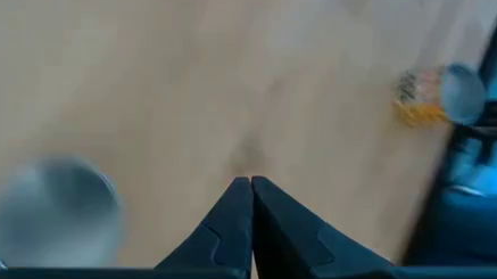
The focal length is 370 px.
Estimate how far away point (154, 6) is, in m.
0.32
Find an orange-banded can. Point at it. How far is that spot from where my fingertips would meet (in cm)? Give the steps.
Where the fingertips would meet: pixel (245, 193), depth ≈ 11.0 cm
Orange-banded can: pixel (439, 96), depth ≈ 37.1 cm
Ahead = object depth - fingertip depth = 37.1 - 11.0 = 26.1 cm
Right of the fingertips ≈ 22.2 cm
Down from the fingertips ≈ -5.2 cm
Total distance = √(ahead² + right² + down²) = √(26.1² + 22.2² + (-5.2)²) = 34.7 cm
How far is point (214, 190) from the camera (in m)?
0.34
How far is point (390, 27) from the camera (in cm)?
42.7
